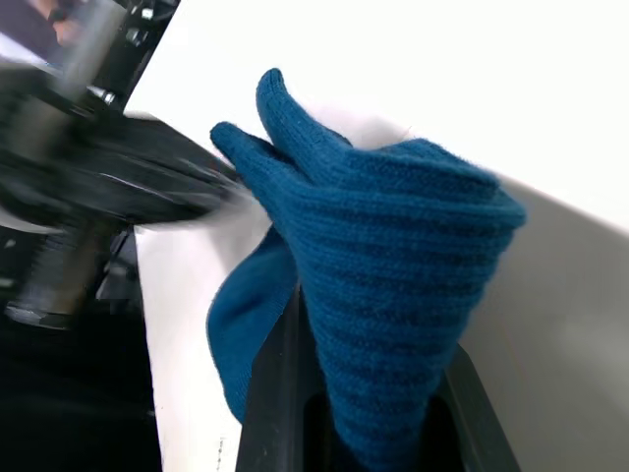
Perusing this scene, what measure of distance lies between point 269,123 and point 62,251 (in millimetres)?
107

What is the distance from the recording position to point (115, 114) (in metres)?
0.132

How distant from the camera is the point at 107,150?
0.121m

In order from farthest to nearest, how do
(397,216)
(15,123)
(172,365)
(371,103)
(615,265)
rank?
(172,365) → (371,103) → (15,123) → (615,265) → (397,216)

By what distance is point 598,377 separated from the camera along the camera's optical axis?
7.7cm

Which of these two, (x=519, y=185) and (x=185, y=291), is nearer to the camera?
(x=519, y=185)

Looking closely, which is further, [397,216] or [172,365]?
[172,365]

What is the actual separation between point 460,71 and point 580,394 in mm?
102

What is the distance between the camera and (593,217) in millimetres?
86

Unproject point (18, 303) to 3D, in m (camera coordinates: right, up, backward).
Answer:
(-0.107, -0.025, -0.138)

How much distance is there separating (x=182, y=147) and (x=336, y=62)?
0.103m

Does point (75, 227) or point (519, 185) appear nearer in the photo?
point (519, 185)

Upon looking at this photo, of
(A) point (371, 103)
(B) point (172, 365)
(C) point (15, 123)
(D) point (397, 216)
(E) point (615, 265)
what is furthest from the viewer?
(B) point (172, 365)

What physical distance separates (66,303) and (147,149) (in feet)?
0.229

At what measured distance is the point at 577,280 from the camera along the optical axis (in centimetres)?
8.5

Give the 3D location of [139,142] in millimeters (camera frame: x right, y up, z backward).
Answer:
(-56, 29, -122)

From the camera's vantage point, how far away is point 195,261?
231mm

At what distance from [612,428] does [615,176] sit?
5.3cm

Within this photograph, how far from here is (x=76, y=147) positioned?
0.122m

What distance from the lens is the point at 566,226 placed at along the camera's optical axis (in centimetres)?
9.0

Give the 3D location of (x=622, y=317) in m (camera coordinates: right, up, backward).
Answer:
(0.063, -0.017, -0.078)

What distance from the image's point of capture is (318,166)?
2.39 inches
